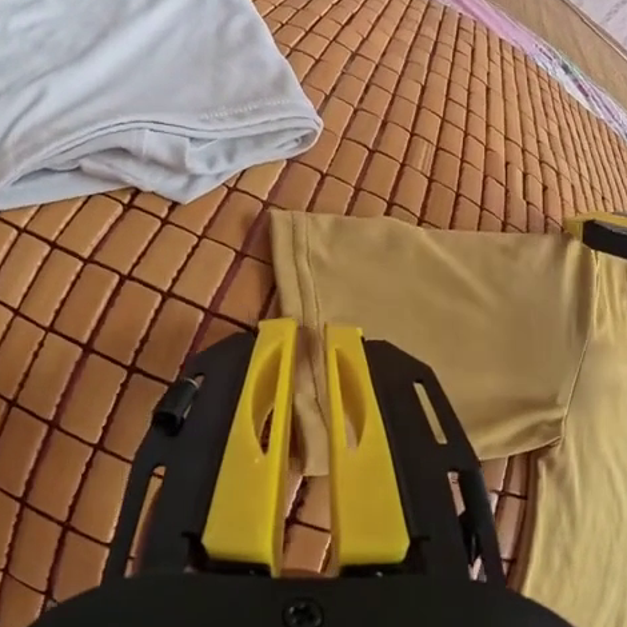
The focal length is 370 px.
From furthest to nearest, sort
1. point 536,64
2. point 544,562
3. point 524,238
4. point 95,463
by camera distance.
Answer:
point 536,64 → point 524,238 → point 544,562 → point 95,463

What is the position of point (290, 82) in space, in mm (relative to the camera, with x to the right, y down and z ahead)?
(-19, -184, 266)

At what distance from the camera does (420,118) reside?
1.117ft

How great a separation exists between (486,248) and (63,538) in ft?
1.205

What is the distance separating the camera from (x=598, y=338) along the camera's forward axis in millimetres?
315

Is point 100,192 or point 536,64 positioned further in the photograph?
point 536,64

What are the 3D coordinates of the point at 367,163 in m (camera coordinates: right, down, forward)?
(0.045, -0.127, 0.301)

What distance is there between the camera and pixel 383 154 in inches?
12.14

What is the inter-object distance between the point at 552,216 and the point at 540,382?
0.202 m

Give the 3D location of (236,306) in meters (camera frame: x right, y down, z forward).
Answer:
(-0.047, -0.005, 0.224)

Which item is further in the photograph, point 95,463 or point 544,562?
point 544,562

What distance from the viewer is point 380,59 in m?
0.373

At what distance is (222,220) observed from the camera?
0.244 meters

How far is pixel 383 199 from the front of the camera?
0.953 ft

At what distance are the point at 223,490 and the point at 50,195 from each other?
0.789 ft

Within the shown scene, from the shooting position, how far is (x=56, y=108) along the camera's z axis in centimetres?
21.0

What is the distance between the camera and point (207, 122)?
0.227 m

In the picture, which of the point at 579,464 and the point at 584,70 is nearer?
the point at 579,464

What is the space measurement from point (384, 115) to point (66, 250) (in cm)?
30.0

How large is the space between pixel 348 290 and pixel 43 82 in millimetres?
285

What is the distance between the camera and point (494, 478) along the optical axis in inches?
9.12

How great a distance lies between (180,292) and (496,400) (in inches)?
9.00

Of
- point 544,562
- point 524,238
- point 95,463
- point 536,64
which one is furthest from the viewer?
point 536,64
